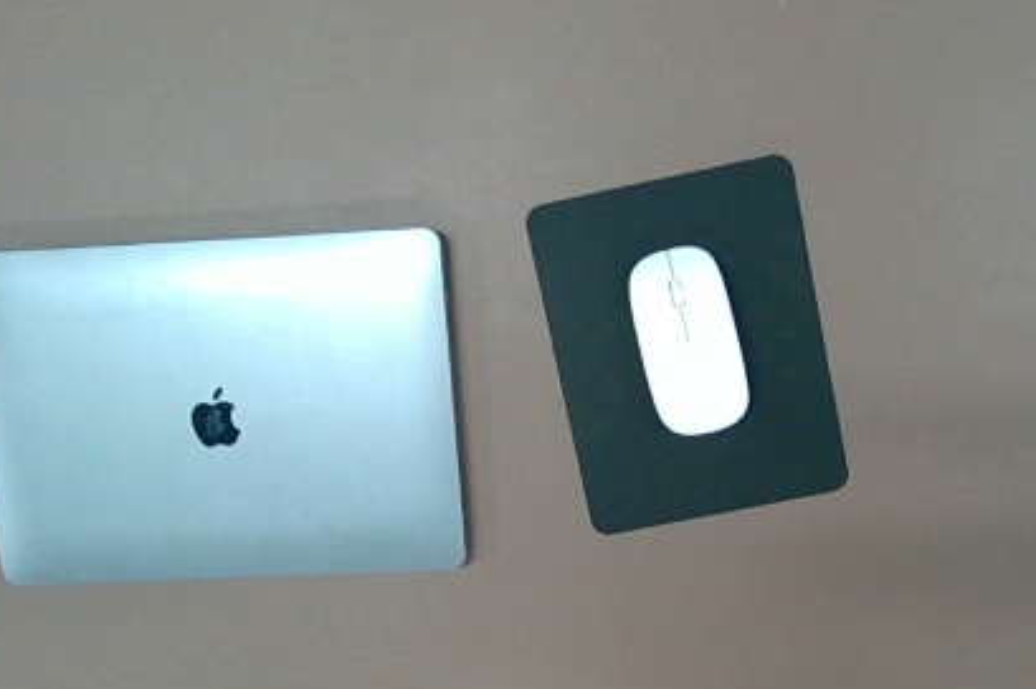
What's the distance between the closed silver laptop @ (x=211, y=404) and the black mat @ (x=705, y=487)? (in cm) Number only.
31.3

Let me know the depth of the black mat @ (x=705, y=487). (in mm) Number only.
620

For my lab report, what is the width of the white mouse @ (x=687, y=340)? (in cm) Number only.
5.9

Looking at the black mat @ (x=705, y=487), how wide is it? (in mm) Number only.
164

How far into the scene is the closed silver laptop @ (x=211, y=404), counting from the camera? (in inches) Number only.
24.0

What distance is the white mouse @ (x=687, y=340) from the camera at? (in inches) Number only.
23.1

